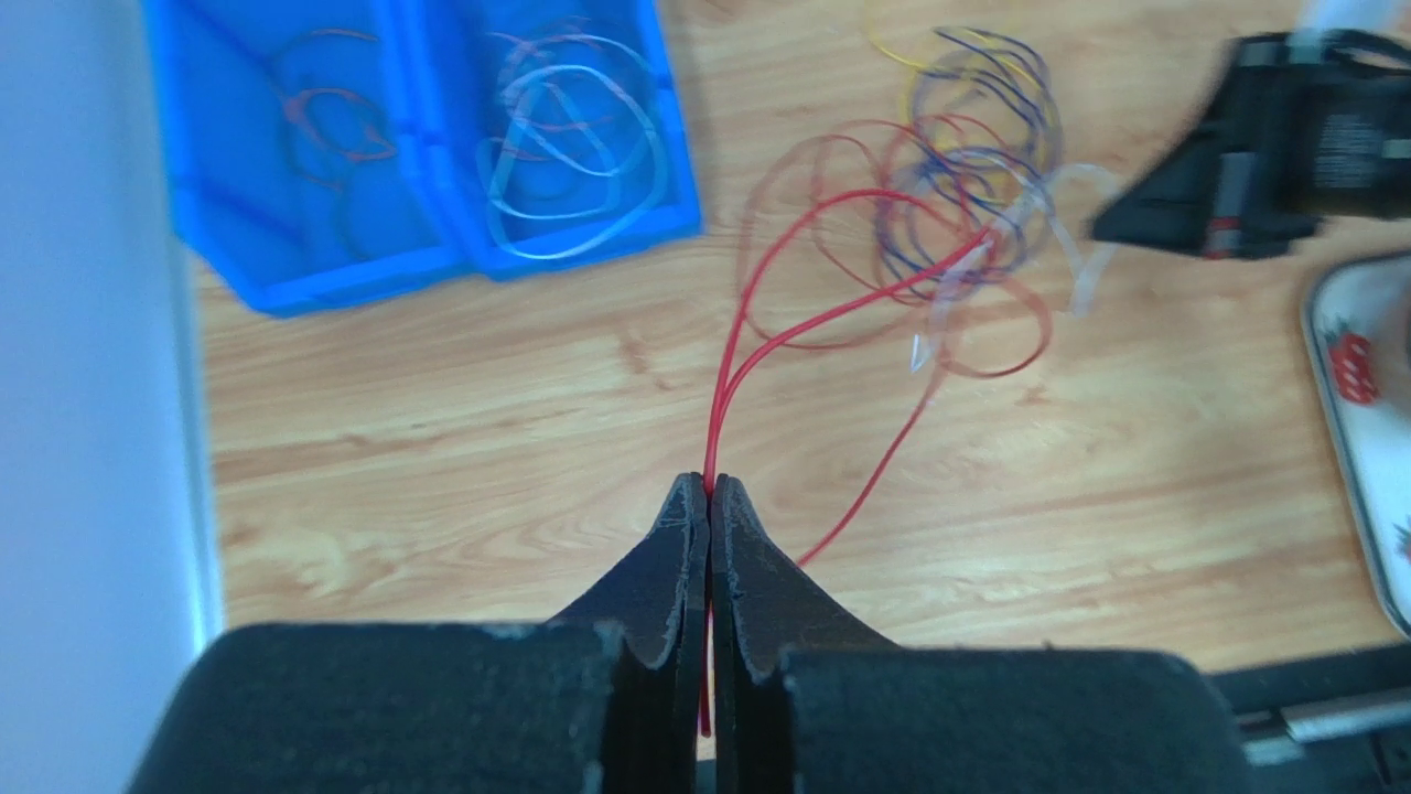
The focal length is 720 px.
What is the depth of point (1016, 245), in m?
0.51
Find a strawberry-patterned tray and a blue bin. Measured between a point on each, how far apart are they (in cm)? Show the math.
Strawberry-patterned tray: pixel (1359, 293), depth ≈ 48.9 cm
Blue bin: pixel (453, 36), depth ≈ 49.6 cm
Gap across the image ≈ 65.3 cm
Depth gap = 49.6 - 48.9 = 0.7 cm
Straight-line distance = √(gap across the image² + depth gap²) = √(65.3² + 0.7²) = 65.3 cm
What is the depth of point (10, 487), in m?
0.44
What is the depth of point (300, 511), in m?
0.52
